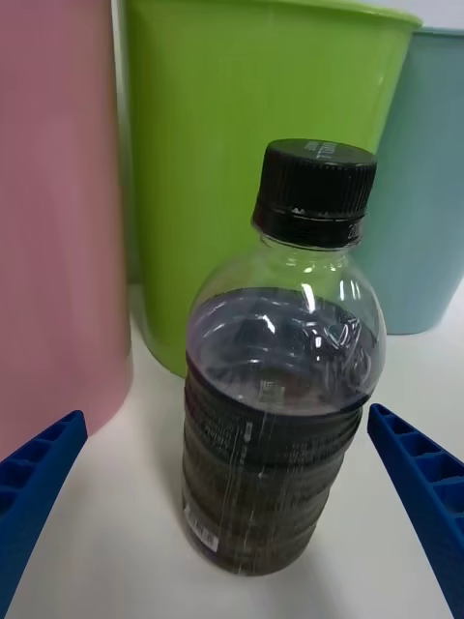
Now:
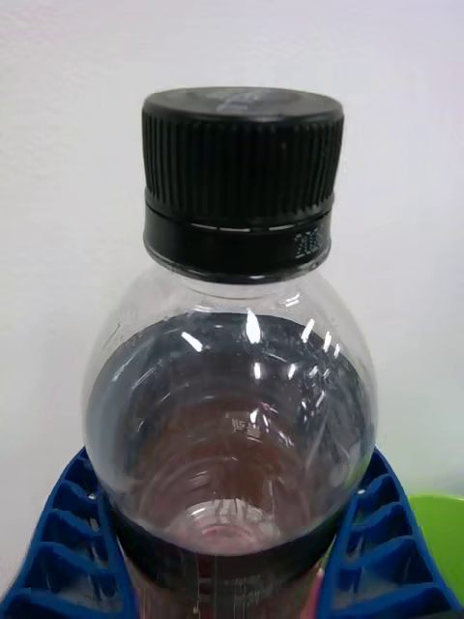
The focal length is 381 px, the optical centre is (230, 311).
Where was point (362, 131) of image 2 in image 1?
out of view
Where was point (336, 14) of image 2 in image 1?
out of view
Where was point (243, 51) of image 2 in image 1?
out of view
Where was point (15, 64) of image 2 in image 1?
out of view
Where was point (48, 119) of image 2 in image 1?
out of view
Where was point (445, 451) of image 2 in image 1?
out of view
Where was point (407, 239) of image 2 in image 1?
out of view
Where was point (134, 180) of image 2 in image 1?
out of view
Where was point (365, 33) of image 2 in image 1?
out of view
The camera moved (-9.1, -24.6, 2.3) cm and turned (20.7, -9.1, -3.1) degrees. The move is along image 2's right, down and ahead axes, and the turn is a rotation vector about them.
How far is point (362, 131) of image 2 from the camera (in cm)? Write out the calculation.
Same point in image 1: out of view, so can't triangulate
Depth ≈ 24.3 cm
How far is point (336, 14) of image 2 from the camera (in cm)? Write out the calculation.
Same point in image 1: out of view, so can't triangulate
Depth ≈ 22.9 cm
